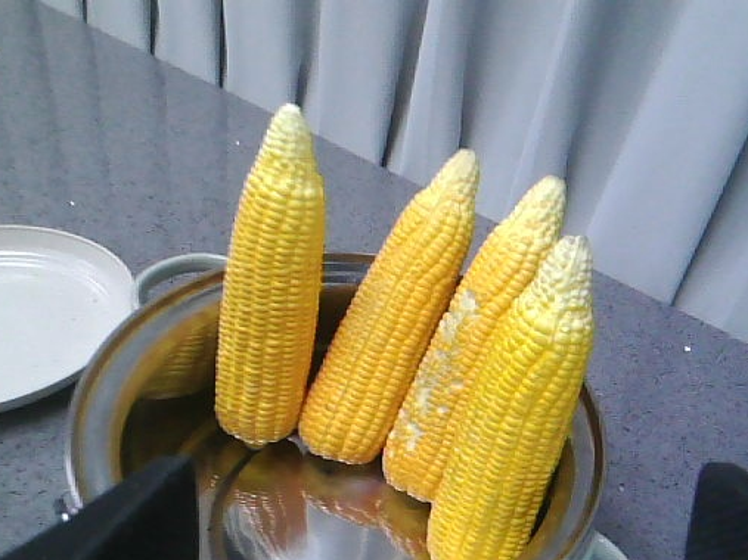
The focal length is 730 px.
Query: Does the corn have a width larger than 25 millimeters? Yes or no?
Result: Yes.
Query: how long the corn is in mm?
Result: 183 millimeters.
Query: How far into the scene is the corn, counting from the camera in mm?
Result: 386 millimeters.
